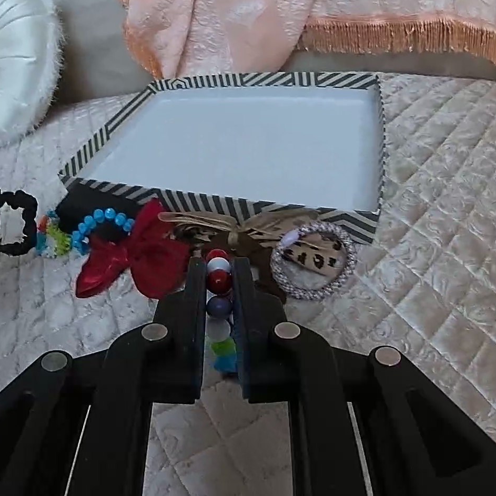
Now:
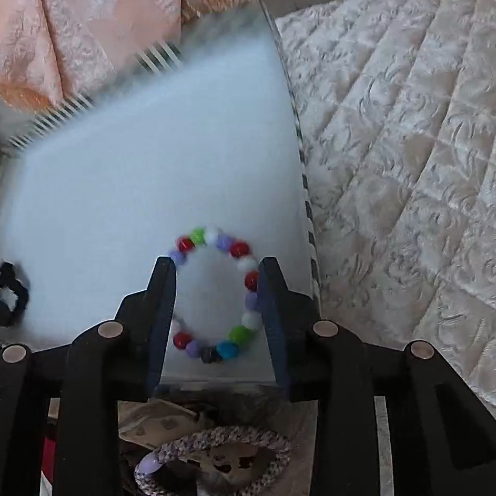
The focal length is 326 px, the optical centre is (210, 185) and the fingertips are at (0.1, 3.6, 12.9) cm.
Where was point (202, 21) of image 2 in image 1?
[306, 55]
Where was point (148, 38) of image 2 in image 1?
[268, 52]
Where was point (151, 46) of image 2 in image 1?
[268, 58]
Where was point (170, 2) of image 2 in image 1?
[294, 34]
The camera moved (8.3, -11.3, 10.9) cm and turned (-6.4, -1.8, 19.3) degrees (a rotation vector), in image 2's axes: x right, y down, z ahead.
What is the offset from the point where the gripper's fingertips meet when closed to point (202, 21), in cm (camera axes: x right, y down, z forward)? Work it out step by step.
Same point in image 1: (306, 55)
Lens distortion: too large to triangulate
Estimated depth ≈ 30.2 cm
Right of the camera ≈ -0.9 cm
Down from the camera ≈ -16.7 cm
From the fingertips = (right, down, depth) - fingertips = (-0.9, -16.7, 30.2) - (0.1, 3.6, 12.9) = (-1.0, -20.3, 17.3) cm
Would closing now pinch that exact spot? no
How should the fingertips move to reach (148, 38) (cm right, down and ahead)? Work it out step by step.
Same point in image 1: (268, 52)
Lens distortion: too large to triangulate
Estimated depth ≈ 30.8 cm
Right of the camera ≈ -6.4 cm
Down from the camera ≈ -15.2 cm
From the fingertips = (right, down, depth) - fingertips = (-6.4, -15.2, 30.8) - (0.1, 3.6, 12.9) = (-6.5, -18.8, 17.9) cm
Would closing now pinch that exact spot? no
